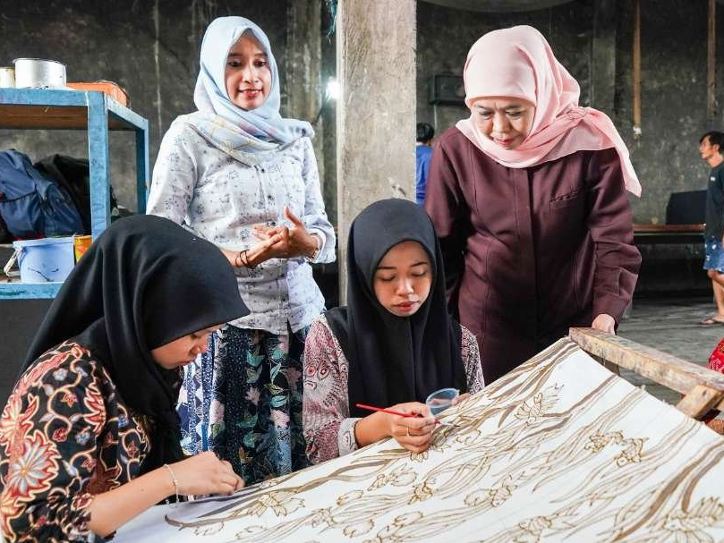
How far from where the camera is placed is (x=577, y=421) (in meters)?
1.27

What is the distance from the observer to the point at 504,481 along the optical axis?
1197mm

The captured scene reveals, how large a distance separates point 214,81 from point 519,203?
100cm

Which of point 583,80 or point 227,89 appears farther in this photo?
point 583,80

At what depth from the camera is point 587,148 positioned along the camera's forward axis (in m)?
1.84

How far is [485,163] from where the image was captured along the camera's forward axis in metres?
1.90

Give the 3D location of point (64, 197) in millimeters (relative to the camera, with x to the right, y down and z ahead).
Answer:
(-1178, -294, 2500)

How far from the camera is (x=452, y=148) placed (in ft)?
6.36

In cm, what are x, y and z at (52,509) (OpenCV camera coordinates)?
(-51, 39, 103)

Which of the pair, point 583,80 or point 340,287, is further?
point 583,80

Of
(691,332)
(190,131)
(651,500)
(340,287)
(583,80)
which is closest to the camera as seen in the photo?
(651,500)

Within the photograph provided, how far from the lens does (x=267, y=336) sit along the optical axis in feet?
6.38

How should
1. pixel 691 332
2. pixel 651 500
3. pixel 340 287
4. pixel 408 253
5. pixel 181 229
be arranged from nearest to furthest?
pixel 651 500, pixel 181 229, pixel 408 253, pixel 340 287, pixel 691 332

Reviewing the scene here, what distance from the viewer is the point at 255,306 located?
191 cm

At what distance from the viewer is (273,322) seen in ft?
6.30

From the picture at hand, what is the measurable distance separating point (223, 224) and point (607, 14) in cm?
865

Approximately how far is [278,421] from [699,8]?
390 inches

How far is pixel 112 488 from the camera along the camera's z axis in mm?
1209

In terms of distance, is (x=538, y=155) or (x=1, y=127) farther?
(x=1, y=127)

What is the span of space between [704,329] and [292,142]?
16.9 feet

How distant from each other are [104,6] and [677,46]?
7.72 m

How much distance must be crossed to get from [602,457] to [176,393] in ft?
2.81

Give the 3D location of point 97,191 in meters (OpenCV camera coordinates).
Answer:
(-0.87, -0.26, 2.07)
